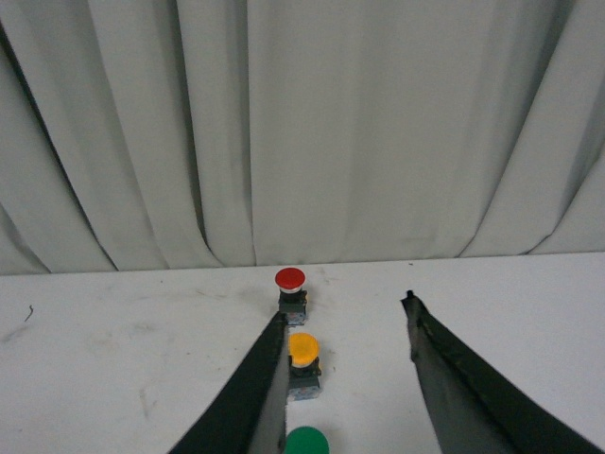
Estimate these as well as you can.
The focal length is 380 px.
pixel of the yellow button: (302, 363)
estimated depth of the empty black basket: no empty black basket in view
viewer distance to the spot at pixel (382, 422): 15.5 inches
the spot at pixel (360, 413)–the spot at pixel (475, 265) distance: 13.0 inches
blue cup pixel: not in frame
